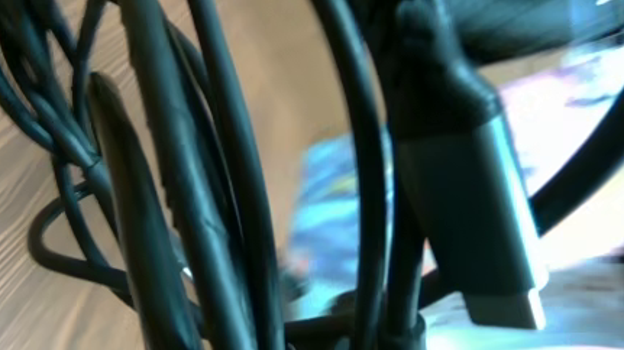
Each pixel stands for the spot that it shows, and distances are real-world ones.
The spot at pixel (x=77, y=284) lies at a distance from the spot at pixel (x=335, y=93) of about 27.5 inches.
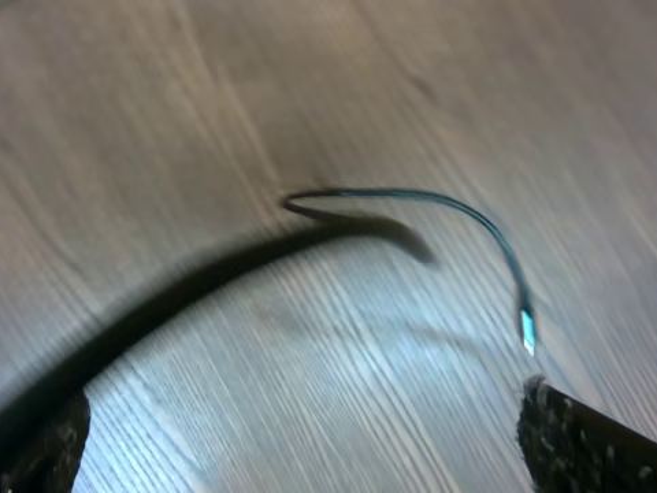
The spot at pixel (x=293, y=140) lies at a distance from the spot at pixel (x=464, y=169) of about 4.9 inches.
